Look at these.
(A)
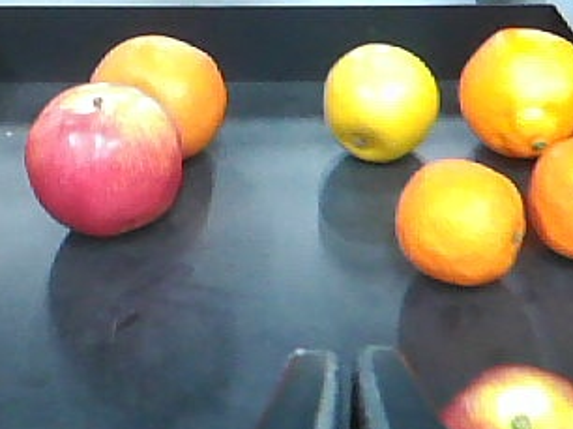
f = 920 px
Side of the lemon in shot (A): right.
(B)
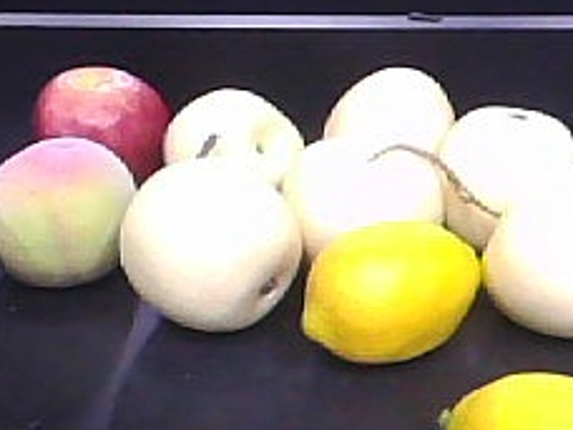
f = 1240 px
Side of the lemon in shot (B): right.
